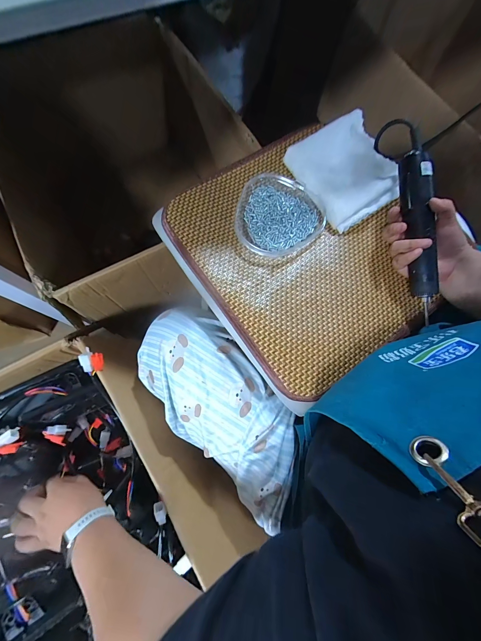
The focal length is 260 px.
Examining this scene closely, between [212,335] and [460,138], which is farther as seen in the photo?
[460,138]

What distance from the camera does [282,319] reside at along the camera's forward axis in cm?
37.6

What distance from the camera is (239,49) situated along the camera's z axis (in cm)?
74.6

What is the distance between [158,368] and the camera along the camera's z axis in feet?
1.29

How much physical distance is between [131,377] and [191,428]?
172 mm

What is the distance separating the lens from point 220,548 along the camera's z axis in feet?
1.35

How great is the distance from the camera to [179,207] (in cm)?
40.2

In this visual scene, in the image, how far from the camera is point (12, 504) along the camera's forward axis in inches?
17.18

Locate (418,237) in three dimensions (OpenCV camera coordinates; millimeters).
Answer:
(244, -114, 361)

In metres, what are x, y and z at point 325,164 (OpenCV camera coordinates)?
(0.134, -0.247, 0.417)

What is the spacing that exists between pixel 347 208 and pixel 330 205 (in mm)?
27

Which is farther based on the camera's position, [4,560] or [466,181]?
[466,181]

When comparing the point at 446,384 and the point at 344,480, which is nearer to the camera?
the point at 344,480

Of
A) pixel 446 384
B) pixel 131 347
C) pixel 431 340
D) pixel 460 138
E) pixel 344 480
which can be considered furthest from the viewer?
pixel 131 347

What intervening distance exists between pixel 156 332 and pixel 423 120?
0.60 m

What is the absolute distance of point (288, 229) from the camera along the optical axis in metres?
0.42

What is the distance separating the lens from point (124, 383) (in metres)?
0.47

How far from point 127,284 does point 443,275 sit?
0.55 m

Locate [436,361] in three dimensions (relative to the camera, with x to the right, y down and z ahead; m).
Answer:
(0.201, 0.042, 0.270)

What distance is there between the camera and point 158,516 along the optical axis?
16.04 inches

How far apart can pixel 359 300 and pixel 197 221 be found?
10.68 inches

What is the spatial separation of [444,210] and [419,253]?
0.07 meters

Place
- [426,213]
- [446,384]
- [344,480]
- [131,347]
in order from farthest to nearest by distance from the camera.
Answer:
[131,347] → [426,213] → [446,384] → [344,480]
